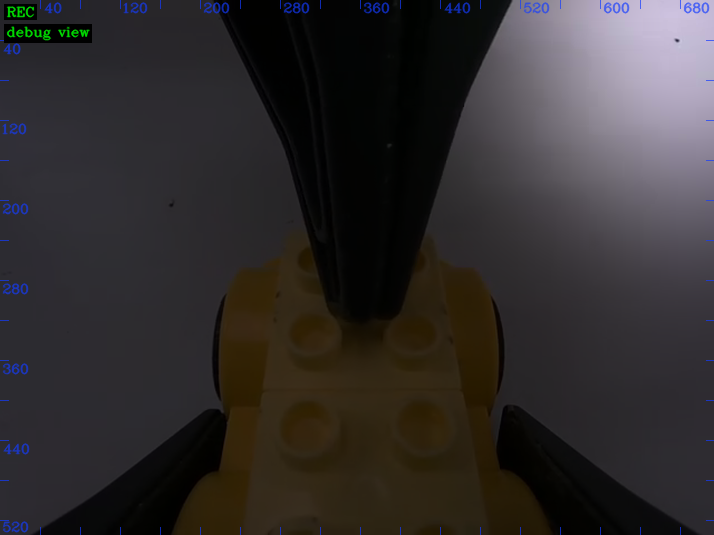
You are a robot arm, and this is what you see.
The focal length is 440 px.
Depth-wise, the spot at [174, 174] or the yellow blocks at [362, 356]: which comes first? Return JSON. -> {"answer": "yellow blocks at [362, 356]"}
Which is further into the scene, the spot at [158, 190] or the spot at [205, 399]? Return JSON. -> {"answer": "spot at [158, 190]"}
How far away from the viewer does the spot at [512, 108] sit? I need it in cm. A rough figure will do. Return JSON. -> {"answer_cm": 20}
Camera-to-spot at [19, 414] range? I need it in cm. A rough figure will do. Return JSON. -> {"answer_cm": 11}
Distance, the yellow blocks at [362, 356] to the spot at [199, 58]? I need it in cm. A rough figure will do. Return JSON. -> {"answer_cm": 22}
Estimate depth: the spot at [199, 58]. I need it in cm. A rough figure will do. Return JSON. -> {"answer_cm": 23}
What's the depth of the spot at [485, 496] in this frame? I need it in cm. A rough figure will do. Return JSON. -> {"answer_cm": 7}
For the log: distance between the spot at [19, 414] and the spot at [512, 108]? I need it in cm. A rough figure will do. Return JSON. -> {"answer_cm": 21}
